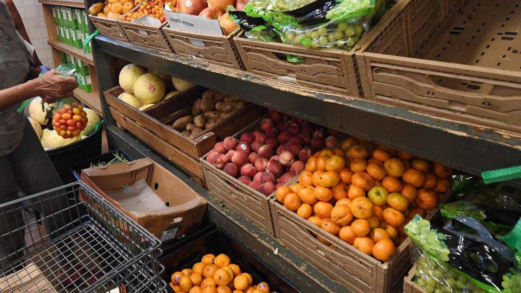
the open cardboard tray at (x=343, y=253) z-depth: 4ft
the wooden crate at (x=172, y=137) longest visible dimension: 2ft
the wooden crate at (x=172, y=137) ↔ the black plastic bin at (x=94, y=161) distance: 2ft
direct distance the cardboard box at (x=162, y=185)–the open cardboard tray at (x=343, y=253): 3ft
